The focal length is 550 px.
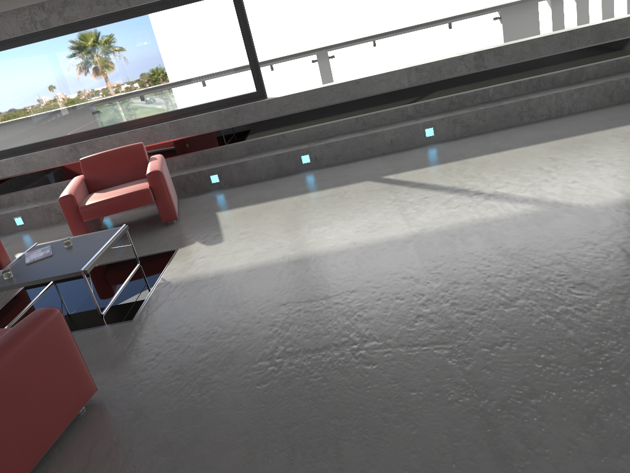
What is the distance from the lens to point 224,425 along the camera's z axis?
2905mm

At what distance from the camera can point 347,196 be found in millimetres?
5923

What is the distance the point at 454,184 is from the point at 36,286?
4.35 metres

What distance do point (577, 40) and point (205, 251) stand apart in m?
5.43

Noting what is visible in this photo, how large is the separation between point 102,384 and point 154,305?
3.35 feet

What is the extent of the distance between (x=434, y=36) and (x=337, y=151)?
140 inches

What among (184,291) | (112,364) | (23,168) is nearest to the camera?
(112,364)

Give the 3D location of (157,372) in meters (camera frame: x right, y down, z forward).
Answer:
(-1.02, 0.88, 3.53)

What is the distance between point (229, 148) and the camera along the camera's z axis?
762cm

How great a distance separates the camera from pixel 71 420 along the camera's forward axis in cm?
316

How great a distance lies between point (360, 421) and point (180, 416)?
1.05 metres

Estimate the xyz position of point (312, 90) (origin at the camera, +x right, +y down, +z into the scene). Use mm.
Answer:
(-37, -1947, 7300)

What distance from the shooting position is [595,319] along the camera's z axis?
9.91 feet

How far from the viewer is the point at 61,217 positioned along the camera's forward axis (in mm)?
7636

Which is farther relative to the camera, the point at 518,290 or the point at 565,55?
the point at 565,55

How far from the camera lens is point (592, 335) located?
2904 mm

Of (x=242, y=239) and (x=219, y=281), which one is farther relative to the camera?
(x=242, y=239)

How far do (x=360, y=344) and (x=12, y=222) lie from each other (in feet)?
20.8

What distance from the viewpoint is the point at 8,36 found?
23.3 feet

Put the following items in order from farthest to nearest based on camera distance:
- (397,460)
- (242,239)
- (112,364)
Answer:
(242,239), (112,364), (397,460)

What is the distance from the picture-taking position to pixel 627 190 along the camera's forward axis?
4.47m

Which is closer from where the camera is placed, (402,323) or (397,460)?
(397,460)

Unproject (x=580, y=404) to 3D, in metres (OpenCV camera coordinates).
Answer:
(1.21, 0.76, 2.49)
